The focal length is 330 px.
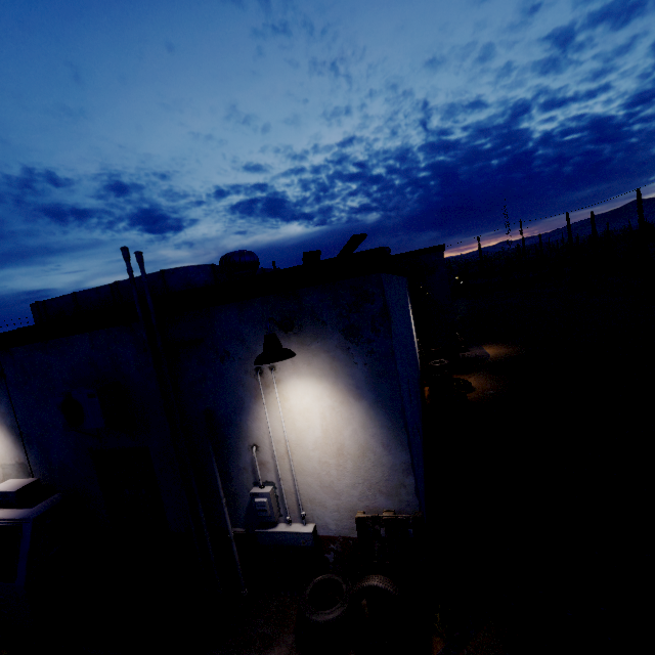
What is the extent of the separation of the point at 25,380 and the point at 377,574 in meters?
5.99

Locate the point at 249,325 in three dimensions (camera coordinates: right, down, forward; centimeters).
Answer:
(-98, -2, 409)

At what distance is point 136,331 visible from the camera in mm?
4559

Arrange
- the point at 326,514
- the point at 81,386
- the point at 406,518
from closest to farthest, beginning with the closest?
the point at 406,518 → the point at 326,514 → the point at 81,386

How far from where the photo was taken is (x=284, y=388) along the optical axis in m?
4.09

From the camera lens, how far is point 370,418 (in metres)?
3.85

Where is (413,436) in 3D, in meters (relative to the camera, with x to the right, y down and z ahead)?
(1.18, 1.49, 4.46)

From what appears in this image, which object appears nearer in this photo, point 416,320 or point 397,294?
point 397,294

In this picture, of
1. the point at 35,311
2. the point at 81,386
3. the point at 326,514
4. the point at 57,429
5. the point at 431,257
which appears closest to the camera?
the point at 326,514

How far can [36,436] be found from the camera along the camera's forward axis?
5.40m

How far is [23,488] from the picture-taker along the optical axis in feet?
17.1

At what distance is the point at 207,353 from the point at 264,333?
2.92 ft

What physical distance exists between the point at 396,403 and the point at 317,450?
1.18 meters

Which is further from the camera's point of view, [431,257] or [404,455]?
[431,257]

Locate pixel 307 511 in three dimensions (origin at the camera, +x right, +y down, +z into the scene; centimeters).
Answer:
(-26, 238, 425)

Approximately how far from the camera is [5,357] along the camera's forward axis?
17.5 feet

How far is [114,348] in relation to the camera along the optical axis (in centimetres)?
471

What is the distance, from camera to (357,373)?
381 cm

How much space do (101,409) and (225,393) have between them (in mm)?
1695

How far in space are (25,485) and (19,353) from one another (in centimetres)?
212

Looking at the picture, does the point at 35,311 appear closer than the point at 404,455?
No

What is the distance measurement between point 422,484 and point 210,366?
10.8 feet

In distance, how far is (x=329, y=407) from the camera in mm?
3969
